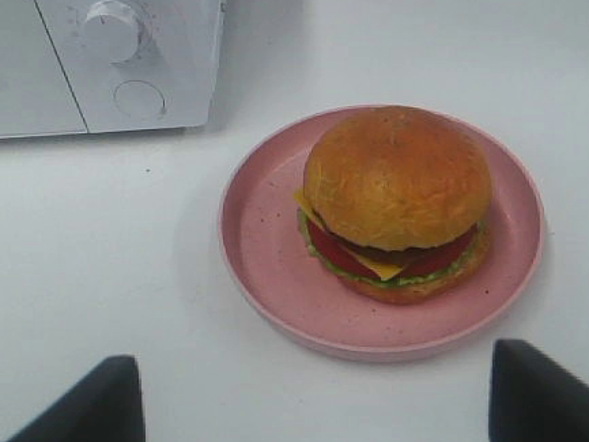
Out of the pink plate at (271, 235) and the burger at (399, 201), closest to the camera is the burger.
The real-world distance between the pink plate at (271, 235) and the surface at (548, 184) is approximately 20.3 centimeters.
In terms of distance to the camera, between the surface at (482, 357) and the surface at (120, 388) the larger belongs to the surface at (482, 357).
